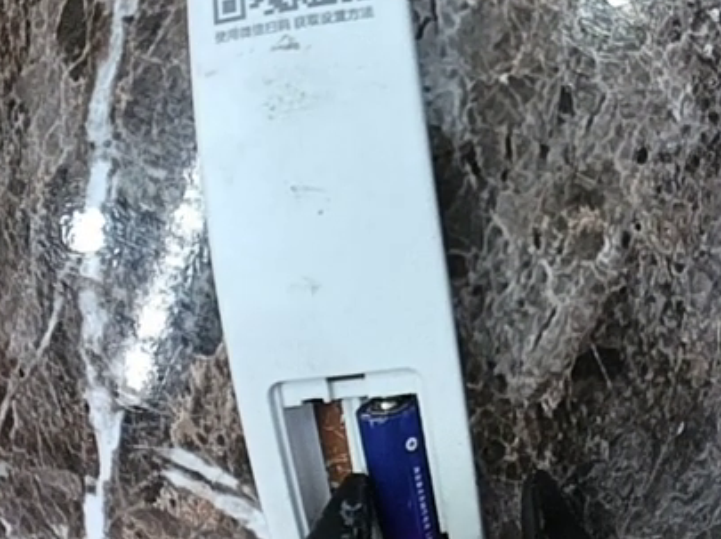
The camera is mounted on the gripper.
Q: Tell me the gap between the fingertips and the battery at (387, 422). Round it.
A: Close to 0.02m.
